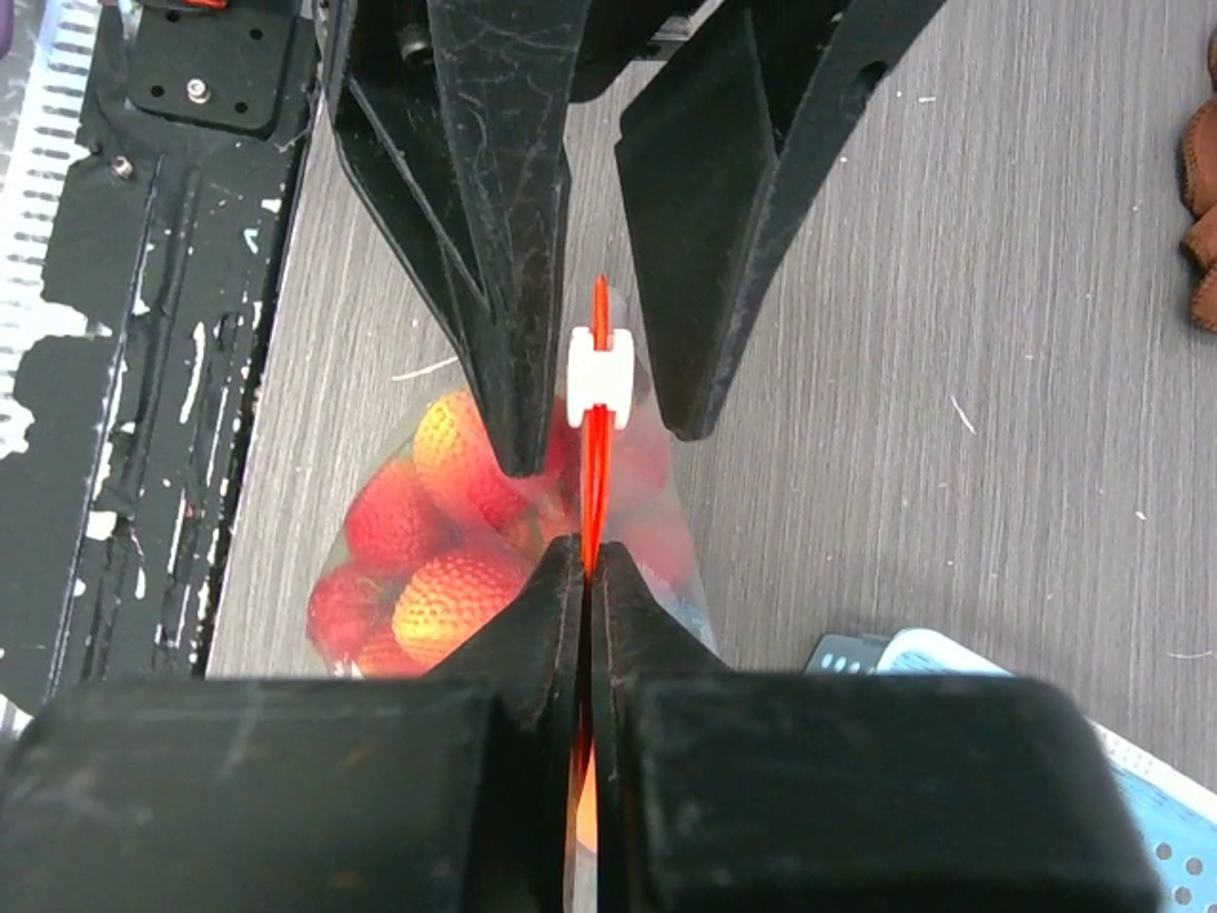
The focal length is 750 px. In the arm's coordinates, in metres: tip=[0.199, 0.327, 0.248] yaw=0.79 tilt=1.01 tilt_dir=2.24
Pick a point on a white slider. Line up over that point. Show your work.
White slider: pixel (598, 379)
Where the gripper would land: (510, 557)
Error right in the image ≈ -0.004 m
Error up in the image ≈ 0.027 m
Image right, in the arm's axes = (cos(yaw), sin(yaw)) = (cos(0.79), sin(0.79)) = (0.704, 0.710)
Image up, in the arm's axes = (-sin(yaw), cos(yaw)) = (-0.710, 0.704)
Move = error right × image right + error up × image up = -0.004 × (0.704, 0.710) + 0.027 × (-0.710, 0.704) = (-0.022, 0.016) m
New position = tip + move = (0.199, 0.327) + (-0.022, 0.016) = (0.177, 0.343) m
Distance to move = √((-0.022)² + 0.016²) = 0.027 m
Lined up to begin with (within 0.02 m)? 0.027 ≥ 0.02, so no
